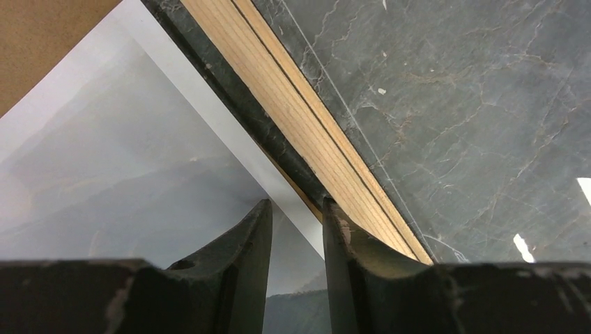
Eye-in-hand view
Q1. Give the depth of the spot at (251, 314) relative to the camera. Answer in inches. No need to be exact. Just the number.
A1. 3

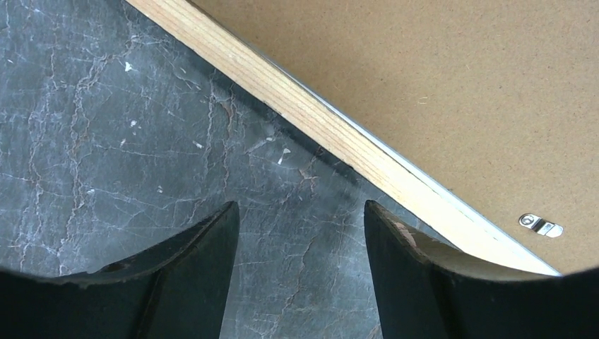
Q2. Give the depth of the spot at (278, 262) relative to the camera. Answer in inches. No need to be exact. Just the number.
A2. 6

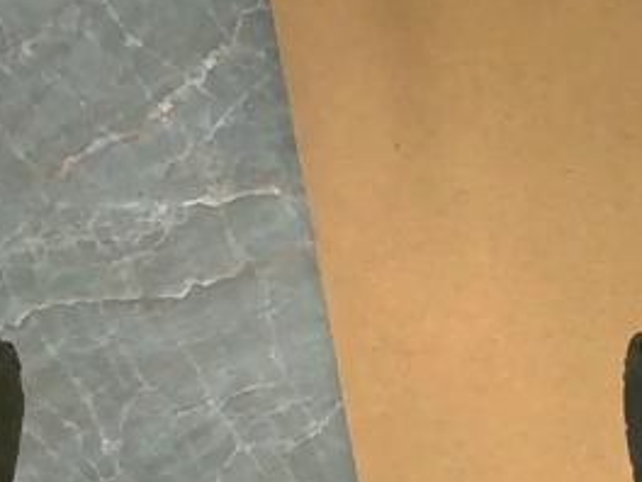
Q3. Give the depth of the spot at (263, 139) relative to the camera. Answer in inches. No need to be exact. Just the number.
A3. 10

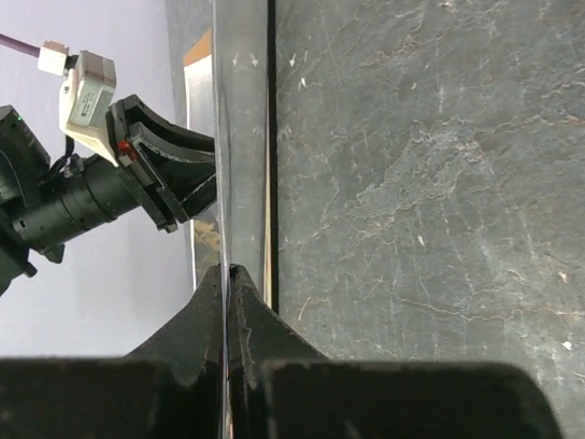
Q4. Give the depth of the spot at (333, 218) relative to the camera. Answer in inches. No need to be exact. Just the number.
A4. 12

